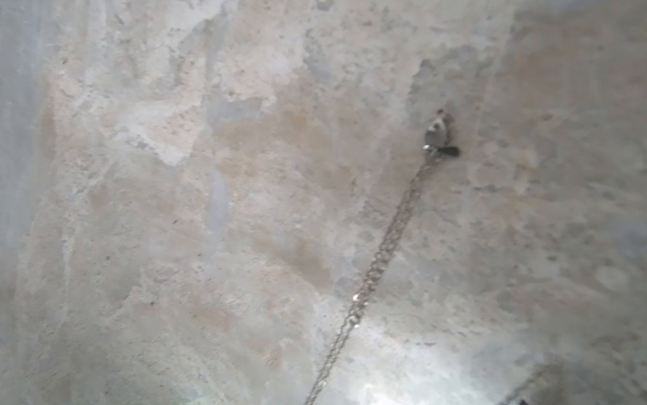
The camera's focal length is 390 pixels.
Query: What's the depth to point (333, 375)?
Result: Approximately 12.6 centimeters.
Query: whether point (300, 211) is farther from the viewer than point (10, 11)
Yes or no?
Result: No.
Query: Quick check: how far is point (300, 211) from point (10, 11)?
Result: Approximately 19.5 centimeters.
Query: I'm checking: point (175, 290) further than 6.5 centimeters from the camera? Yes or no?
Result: Yes.
